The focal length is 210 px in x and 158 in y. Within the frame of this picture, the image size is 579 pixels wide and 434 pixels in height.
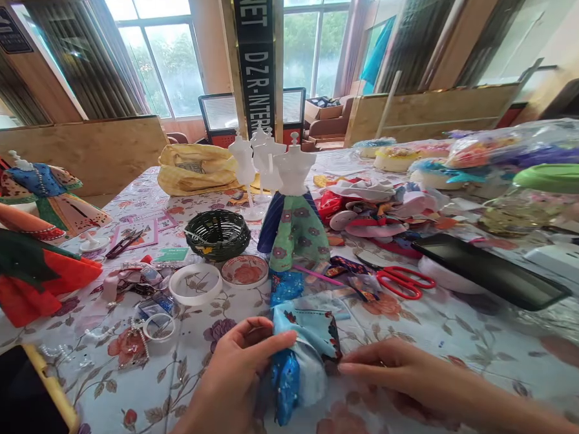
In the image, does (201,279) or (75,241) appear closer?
(201,279)

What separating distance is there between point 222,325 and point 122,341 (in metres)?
0.136

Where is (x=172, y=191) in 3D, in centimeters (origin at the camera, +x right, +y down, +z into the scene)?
(-39.7, -11.6, 64.1)

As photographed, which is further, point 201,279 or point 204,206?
point 204,206

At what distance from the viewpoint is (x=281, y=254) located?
0.331 metres

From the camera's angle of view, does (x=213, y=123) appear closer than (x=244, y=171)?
No

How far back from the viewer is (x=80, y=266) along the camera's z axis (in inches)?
11.11

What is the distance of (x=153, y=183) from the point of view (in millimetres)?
768

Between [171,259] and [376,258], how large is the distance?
37.7 cm

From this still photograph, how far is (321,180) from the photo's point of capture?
0.742m

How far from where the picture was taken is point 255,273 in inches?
13.91

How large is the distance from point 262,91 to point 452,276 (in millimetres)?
2479

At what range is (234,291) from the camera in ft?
1.029

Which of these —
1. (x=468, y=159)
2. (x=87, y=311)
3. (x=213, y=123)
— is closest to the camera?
(x=87, y=311)

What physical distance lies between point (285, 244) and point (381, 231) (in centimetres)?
21.1

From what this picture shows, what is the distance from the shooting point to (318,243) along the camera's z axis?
354mm

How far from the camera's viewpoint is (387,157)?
82.2 centimetres

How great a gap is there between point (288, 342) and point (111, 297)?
0.987 feet

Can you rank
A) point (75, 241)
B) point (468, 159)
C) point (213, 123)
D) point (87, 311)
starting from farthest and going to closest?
point (213, 123), point (468, 159), point (75, 241), point (87, 311)

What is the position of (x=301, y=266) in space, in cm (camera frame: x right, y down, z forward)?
(1.9, 11.8, 37.2)

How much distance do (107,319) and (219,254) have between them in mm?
205

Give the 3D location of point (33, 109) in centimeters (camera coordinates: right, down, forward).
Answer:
(-245.4, -139.8, 161.1)

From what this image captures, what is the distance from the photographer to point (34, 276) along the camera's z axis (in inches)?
9.40
